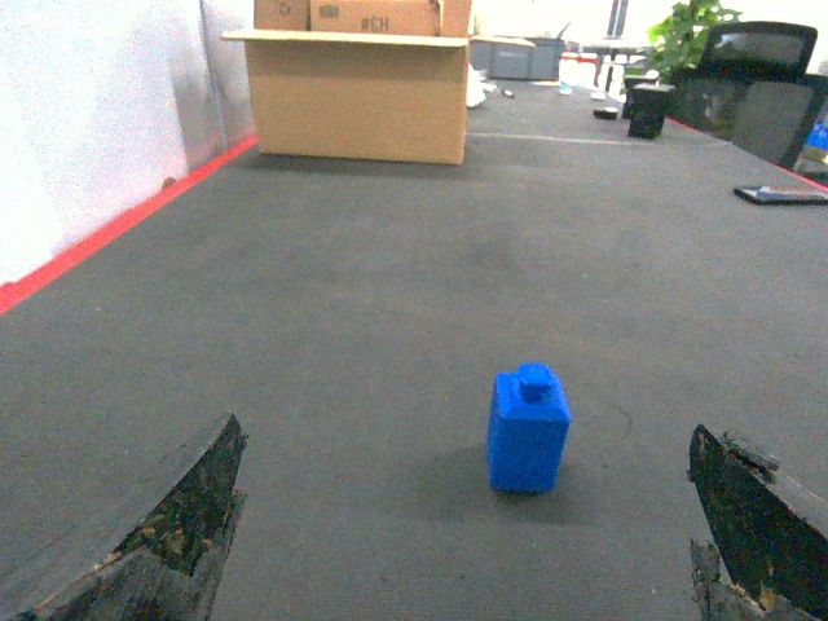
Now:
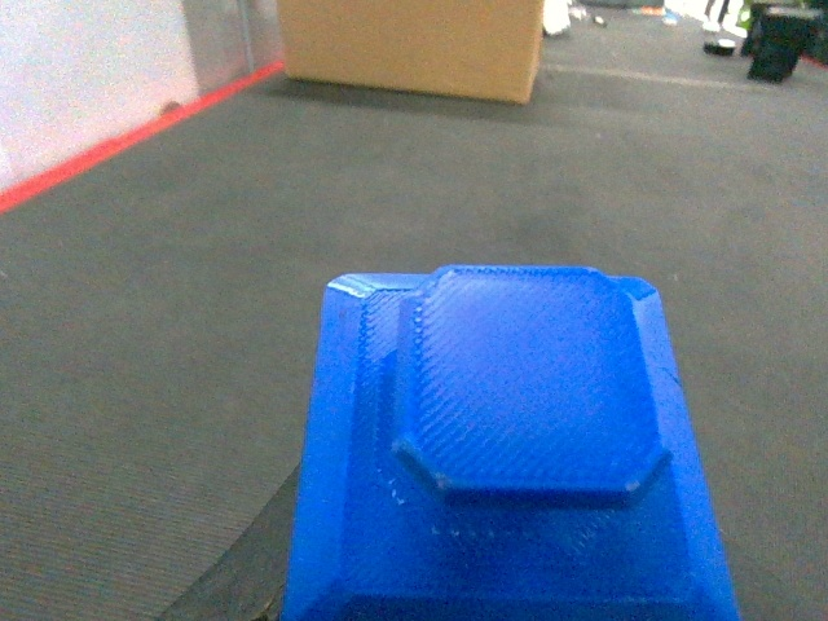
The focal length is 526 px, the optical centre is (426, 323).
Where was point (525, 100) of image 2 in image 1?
[460, 161]
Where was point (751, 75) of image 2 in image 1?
[630, 134]
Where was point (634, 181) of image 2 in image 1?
[550, 217]
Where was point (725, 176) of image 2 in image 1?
[615, 209]
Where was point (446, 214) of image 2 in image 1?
[418, 247]
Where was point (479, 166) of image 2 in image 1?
[434, 212]
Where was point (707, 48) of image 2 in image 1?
[596, 113]
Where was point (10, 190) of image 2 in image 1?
[65, 252]
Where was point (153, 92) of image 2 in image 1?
[156, 169]
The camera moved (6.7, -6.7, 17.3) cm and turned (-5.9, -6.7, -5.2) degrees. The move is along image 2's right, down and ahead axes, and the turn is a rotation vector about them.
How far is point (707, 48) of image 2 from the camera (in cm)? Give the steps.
Same point in image 1: (596, 113)
Lens distortion: small
Corrected for the turn = (596, 113) rotated by (5.9, 6.7, 5.2) degrees = (700, 56)
Parallax in y = 56 - 48 = 8 px, too small to triangulate
Depth by eye ~ 148.6 cm
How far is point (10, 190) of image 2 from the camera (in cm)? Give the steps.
Same point in image 1: (65, 252)
Lens distortion: small
Corrected for the turn = (65, 252) rotated by (5.9, 6.7, 5.2) degrees = (152, 174)
Parallax in x = 152 - 10 = 142 px
Pixels from centre = 152 - 426 = -274 px
Depth = (focal length * move right - pixels from centre * move ahead) / parallax = (526 * 6.7 - (-274) * 17.3) / 142 = (3524.2 - (-4740.2)) / 142 = 8264.4 / 142 = 58.2 cm
